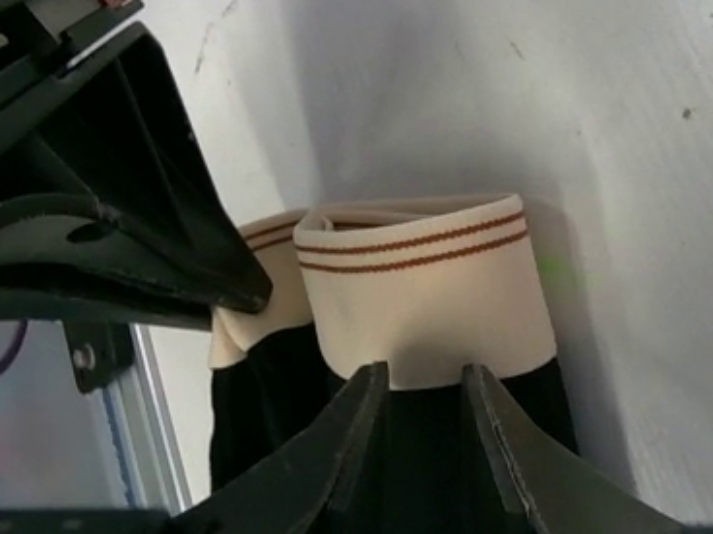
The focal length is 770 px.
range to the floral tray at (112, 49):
No floral tray in this image
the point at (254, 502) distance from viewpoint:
0.084 metres
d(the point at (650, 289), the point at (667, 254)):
0.009 metres
